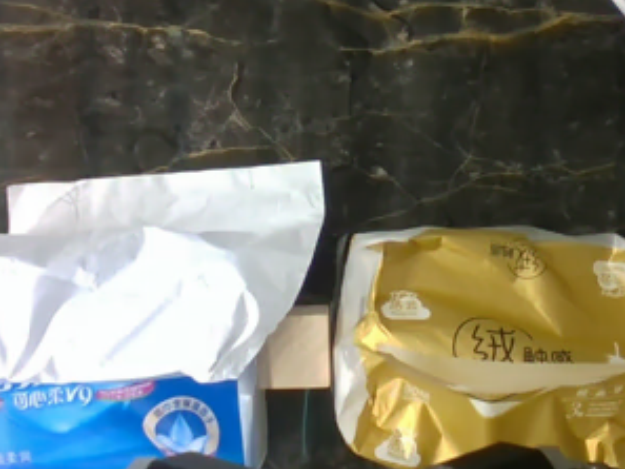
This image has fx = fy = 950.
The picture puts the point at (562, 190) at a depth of 16.6 inches.
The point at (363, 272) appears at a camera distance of 15.4 inches.
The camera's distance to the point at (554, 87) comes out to 16.6 inches.
